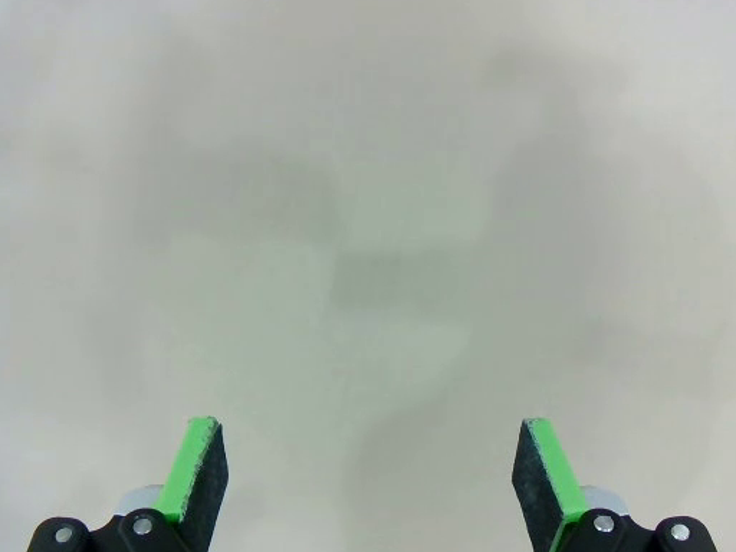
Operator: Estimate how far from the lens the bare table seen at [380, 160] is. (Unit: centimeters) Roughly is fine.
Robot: 26 centimeters or so.
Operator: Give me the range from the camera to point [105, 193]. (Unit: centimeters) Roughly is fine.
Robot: About 26 centimeters from the camera.
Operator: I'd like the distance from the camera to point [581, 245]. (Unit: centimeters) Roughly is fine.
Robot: It's 26 centimeters away.
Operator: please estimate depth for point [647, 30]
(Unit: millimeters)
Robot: 261 millimeters from the camera.
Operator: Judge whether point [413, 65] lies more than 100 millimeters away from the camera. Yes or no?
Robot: Yes.
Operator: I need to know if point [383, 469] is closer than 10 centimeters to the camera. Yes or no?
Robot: No.
